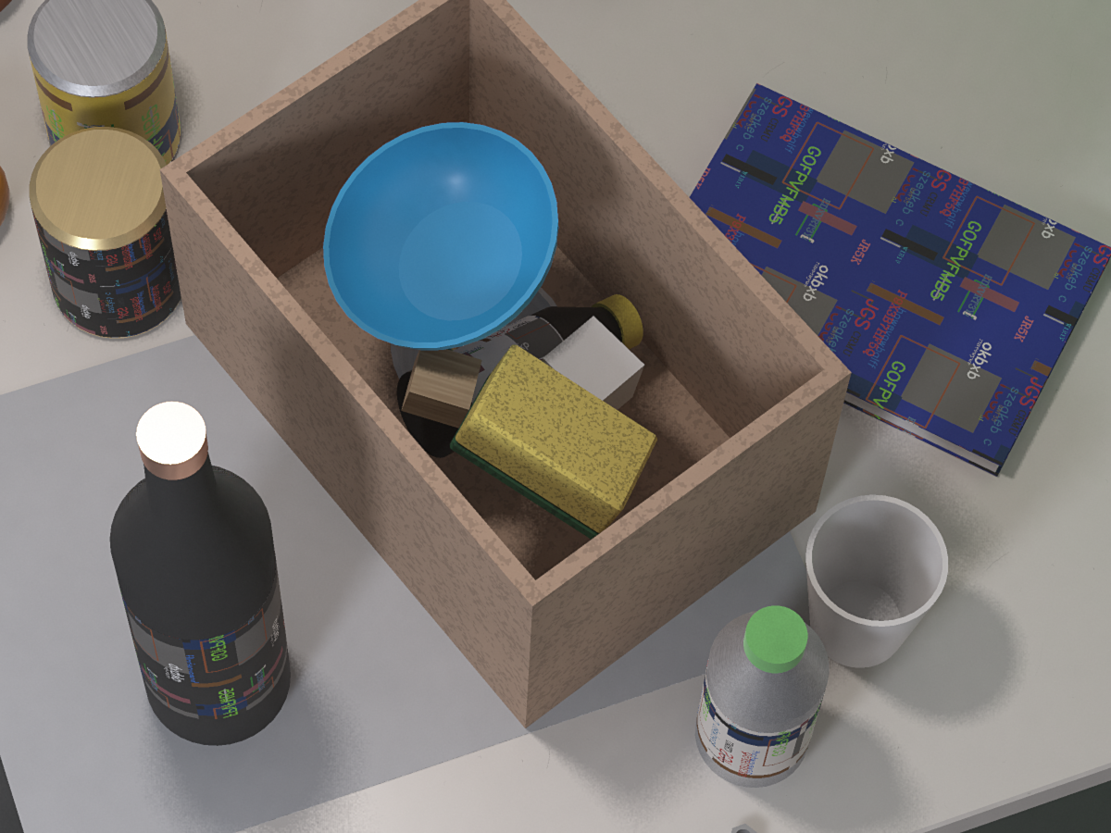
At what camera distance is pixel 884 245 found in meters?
1.763

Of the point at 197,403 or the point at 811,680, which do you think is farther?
the point at 197,403

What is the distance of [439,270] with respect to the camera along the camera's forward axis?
1.627 metres

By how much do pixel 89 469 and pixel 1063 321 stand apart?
1.764 ft

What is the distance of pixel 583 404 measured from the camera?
1584 mm

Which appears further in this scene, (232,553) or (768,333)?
(768,333)

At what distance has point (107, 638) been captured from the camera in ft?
5.465

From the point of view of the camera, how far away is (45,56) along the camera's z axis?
1.690 metres

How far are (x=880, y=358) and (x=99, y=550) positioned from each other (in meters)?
0.435

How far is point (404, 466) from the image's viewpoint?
1540 mm

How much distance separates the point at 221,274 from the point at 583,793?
325 millimetres

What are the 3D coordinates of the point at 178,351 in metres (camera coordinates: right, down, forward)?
(-0.207, -0.036, 1.739)

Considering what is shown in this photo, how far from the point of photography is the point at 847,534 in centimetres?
164.2

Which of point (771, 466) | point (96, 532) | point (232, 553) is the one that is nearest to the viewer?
point (232, 553)

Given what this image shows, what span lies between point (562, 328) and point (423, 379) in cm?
10.1

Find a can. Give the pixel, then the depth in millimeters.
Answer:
(105, 69), 1687 millimeters

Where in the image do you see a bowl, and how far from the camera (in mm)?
(442,236), 1633 mm

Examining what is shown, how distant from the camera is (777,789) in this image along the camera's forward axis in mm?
1641

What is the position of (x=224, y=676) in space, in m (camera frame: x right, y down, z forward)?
(-0.162, 0.127, 1.555)
